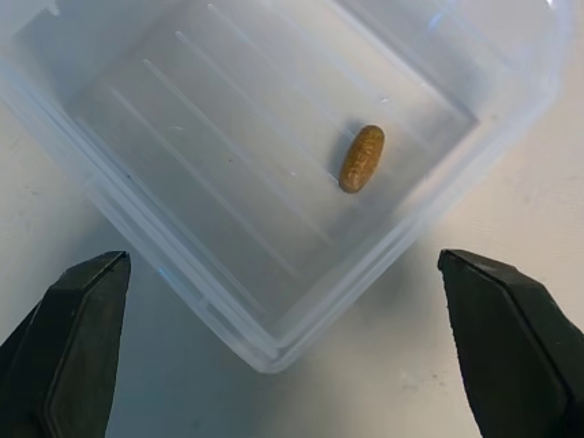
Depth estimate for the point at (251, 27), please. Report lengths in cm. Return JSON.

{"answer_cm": 16.8}

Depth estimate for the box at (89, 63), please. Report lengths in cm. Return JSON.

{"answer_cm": 16.1}

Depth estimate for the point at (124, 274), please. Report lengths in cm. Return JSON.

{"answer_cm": 12.2}

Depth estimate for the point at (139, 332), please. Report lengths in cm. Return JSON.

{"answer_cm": 14.2}

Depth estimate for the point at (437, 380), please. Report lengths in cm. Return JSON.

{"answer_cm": 14.0}

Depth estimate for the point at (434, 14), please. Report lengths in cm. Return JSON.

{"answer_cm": 16.8}

